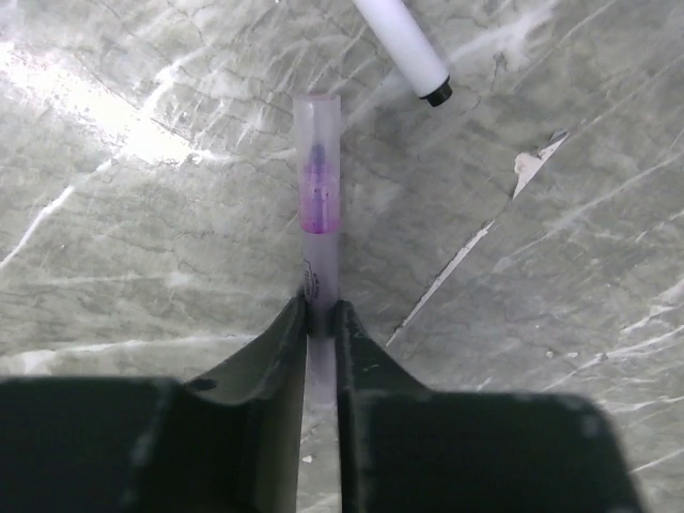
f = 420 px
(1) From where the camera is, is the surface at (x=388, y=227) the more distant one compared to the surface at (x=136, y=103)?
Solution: Yes
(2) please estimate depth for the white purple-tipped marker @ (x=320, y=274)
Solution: Along the camera's viewing axis, the white purple-tipped marker @ (x=320, y=274) is 135 mm out.
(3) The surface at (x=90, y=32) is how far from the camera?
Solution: In this image, the depth of the surface at (x=90, y=32) is roughly 103 mm.
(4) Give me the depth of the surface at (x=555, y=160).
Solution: The surface at (x=555, y=160) lies at roughly 134 mm from the camera.
